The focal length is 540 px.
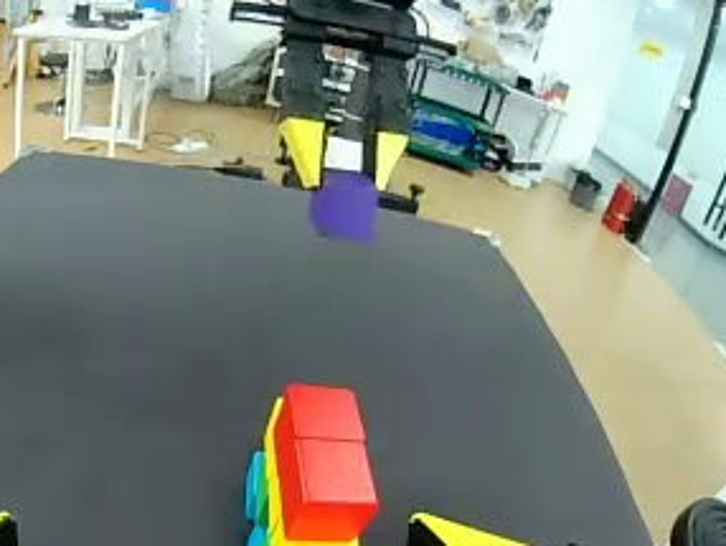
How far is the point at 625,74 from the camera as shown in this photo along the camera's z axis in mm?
4270

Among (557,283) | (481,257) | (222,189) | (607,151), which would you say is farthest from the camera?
(607,151)

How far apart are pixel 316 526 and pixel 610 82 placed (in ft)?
16.577

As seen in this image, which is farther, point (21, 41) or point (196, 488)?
point (21, 41)

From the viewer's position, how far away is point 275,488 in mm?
217

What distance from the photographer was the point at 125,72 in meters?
2.306

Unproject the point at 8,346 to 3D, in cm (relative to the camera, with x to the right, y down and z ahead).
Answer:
(-25.6, 5.0, 32.8)

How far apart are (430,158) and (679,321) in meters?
2.096

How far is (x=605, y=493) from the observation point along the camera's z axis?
1.298 feet

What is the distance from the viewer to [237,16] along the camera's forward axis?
27.6cm

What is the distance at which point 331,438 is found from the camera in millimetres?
206

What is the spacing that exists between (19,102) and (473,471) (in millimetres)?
2477

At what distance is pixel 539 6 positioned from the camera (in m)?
3.908

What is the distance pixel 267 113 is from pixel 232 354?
144.30 inches

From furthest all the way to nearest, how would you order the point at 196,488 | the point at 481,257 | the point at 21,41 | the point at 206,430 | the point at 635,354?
the point at 635,354 > the point at 21,41 > the point at 481,257 > the point at 206,430 > the point at 196,488

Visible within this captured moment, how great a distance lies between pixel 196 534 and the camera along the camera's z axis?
10.33 inches

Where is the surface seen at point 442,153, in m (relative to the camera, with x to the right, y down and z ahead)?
(0.618, -0.887, 3.932)

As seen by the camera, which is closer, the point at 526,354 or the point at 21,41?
the point at 526,354

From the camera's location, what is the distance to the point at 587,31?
159.14 inches

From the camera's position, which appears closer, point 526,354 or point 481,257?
point 526,354

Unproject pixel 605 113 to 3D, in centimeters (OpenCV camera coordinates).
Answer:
(227.6, -147.8, 442.9)

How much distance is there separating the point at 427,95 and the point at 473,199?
104.4 cm

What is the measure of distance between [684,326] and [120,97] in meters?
3.432
